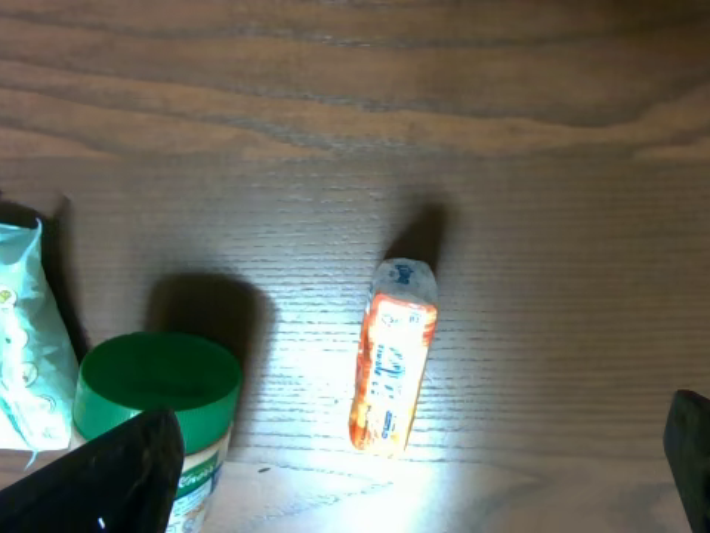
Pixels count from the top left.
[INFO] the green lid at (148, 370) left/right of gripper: left
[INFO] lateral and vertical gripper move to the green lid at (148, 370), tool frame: left 116 millimetres and down 58 millimetres
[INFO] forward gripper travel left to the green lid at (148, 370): 98 millimetres
